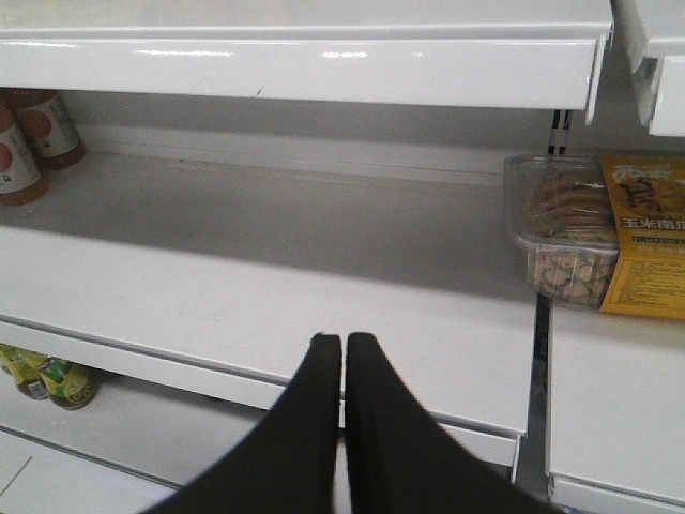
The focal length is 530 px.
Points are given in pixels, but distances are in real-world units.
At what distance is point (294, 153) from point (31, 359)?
485mm

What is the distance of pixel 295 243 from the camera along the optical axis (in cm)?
62.4

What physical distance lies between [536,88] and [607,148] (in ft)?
1.365

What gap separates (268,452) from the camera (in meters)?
0.071

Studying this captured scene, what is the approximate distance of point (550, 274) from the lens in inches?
18.65

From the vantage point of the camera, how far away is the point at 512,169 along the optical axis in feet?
1.783

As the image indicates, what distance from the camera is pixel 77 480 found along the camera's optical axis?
2.499 feet

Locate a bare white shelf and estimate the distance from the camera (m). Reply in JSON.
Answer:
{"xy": [269, 290], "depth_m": 0.562}

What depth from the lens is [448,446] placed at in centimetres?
7.4

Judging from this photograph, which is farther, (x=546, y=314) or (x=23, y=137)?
(x=23, y=137)

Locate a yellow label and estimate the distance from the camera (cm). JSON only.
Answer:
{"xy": [651, 241], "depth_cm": 42.1}

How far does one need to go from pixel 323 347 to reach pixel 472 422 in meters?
0.344

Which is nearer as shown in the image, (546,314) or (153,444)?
(546,314)

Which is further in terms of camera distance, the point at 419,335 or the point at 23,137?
the point at 23,137

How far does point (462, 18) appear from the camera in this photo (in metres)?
0.250

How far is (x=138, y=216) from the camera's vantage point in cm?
71.0

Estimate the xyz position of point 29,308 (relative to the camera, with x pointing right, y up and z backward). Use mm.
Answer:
(-352, -75, -582)

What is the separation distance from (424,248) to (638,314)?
0.706ft

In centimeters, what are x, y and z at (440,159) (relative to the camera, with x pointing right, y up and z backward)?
(11.6, 10.4, -67.5)
